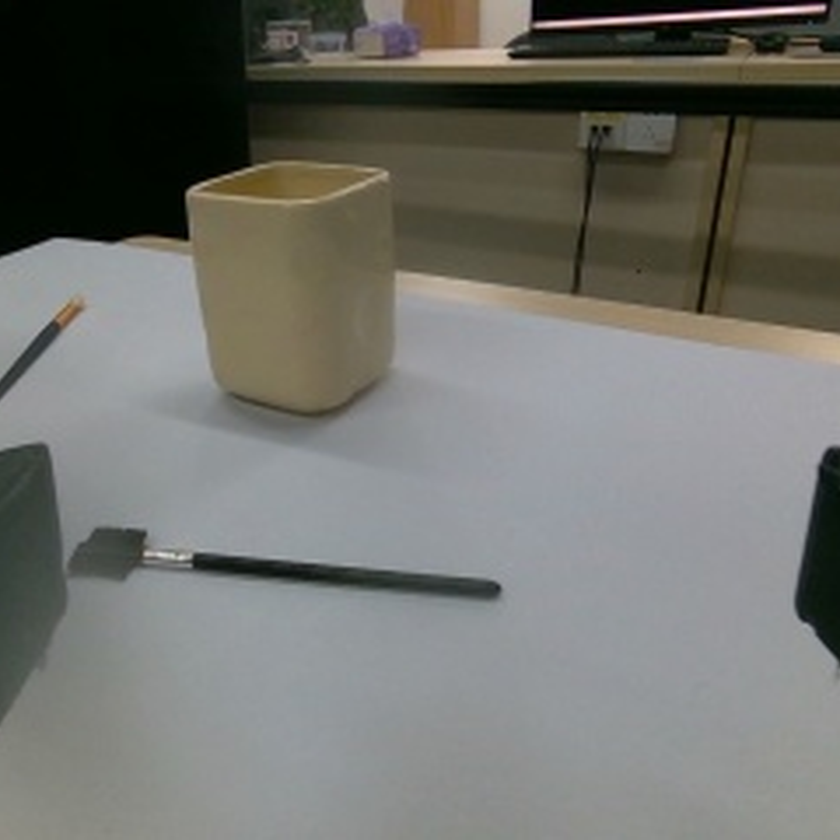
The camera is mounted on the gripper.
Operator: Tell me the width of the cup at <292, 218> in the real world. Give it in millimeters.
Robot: 98
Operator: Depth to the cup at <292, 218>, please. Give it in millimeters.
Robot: 335
